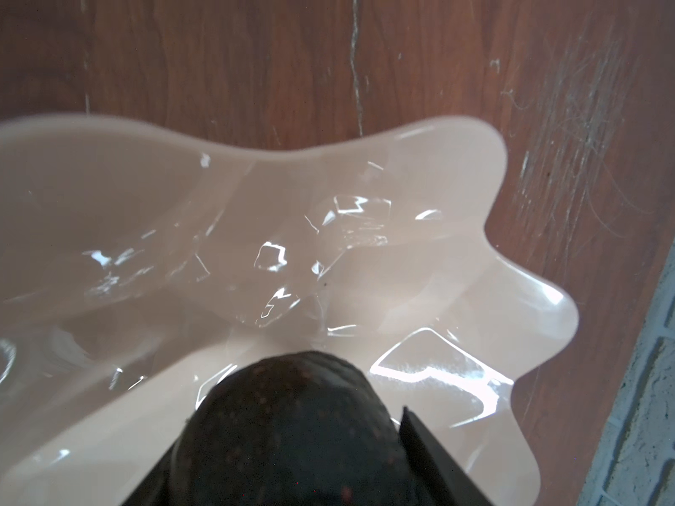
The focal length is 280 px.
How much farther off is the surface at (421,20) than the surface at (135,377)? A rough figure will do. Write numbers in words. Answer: forty-five millimetres
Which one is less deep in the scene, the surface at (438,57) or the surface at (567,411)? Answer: the surface at (438,57)
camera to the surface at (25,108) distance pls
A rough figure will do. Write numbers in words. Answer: seventy-five millimetres
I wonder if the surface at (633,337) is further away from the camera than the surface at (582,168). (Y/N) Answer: Y
